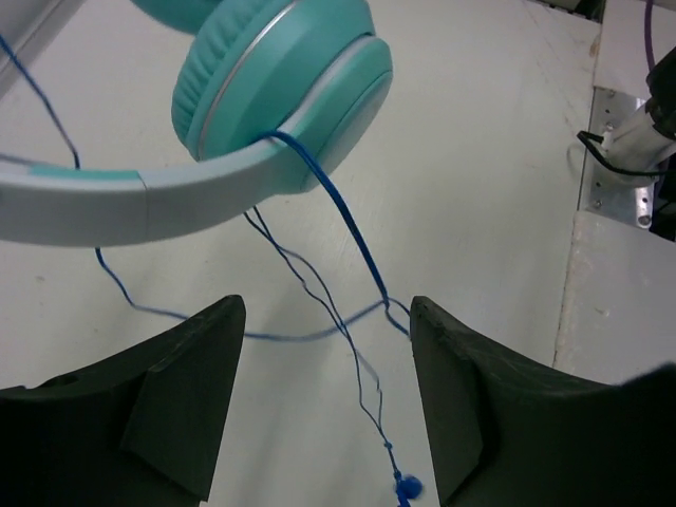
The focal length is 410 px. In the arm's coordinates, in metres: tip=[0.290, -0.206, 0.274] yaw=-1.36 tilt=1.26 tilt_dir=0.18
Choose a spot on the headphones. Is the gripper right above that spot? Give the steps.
Headphones: pixel (297, 68)
Spot straight below the gripper: (311, 378)
Error right in the picture ≈ -0.011 m
Error up in the picture ≈ 0.059 m
Picture right, in the arm's axes = (cos(yaw), sin(yaw)) = (cos(-1.36), sin(-1.36)) = (0.209, -0.978)
Picture up, in the arm's axes = (-sin(yaw), cos(yaw)) = (0.978, 0.209)
Move = error right × picture right + error up × picture up = -0.011 × (0.209, -0.978) + 0.059 × (0.978, 0.209) = (0.055, 0.023) m
Goal = tip + move = (0.290, -0.206) + (0.055, 0.023) = (0.345, -0.183) m
Distance to move = √(0.055² + 0.023²) = 0.060 m
Lined up (within 0.02 m)? 0.060 ≥ 0.02, so no
